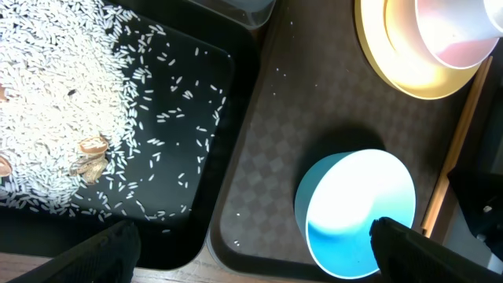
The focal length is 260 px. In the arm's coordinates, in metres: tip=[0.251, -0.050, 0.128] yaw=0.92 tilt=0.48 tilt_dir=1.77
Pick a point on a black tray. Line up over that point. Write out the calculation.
Black tray: at (39, 234)
Where the gripper would land: (200, 165)
Error right in the picture ≈ -0.118 m
Error up in the picture ≈ -0.045 m
Picture right, in the arm's axes = (cos(yaw), sin(yaw)) = (cos(0.92), sin(0.92)) = (0.606, 0.796)
Picture up, in the arm's axes = (-sin(yaw), cos(yaw)) = (-0.796, 0.606)
Move = error right × picture right + error up × picture up = -0.118 × (0.606, 0.796) + (-0.045) × (-0.796, 0.606) = (-0.036, -0.121) m
Target = tip + move = (0.251, -0.050) + (-0.036, -0.121) = (0.215, -0.171) m
Distance to move = √((-0.036)² + (-0.121)²) = 0.126 m
Lined up already (within 0.02 m)? 0.126 ≥ 0.02, so no
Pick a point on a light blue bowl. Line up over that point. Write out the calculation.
Light blue bowl: at (355, 191)
Where the gripper would land: (200, 165)
Error right in the picture ≈ 0.161 m
Error up in the picture ≈ -0.035 m
Picture right, in the arm's axes = (cos(yaw), sin(yaw)) = (cos(0.92), sin(0.92)) = (0.606, 0.796)
Picture up, in the arm's axes = (-sin(yaw), cos(yaw)) = (-0.796, 0.606)
Move = error right × picture right + error up × picture up = 0.161 × (0.606, 0.796) + (-0.035) × (-0.796, 0.606) = (0.125, 0.107) m
Target = tip + move = (0.251, -0.050) + (0.125, 0.107) = (0.376, 0.057) m
Distance to move = √(0.125² + 0.107²) = 0.165 m
Lined up already (within 0.02 m)? 0.165 ≥ 0.02, so no
